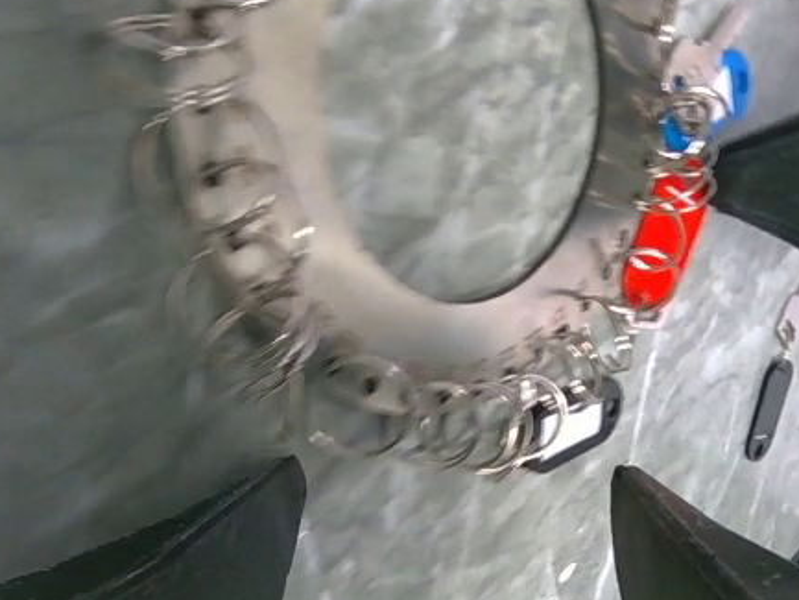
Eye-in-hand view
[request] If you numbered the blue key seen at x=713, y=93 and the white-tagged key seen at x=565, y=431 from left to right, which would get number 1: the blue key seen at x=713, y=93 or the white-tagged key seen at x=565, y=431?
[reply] the white-tagged key
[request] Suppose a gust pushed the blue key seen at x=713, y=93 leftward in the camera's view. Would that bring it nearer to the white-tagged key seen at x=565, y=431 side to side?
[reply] yes
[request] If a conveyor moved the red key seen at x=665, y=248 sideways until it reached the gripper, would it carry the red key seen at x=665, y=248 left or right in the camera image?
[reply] left
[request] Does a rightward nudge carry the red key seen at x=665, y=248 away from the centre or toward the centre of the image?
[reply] away from the centre
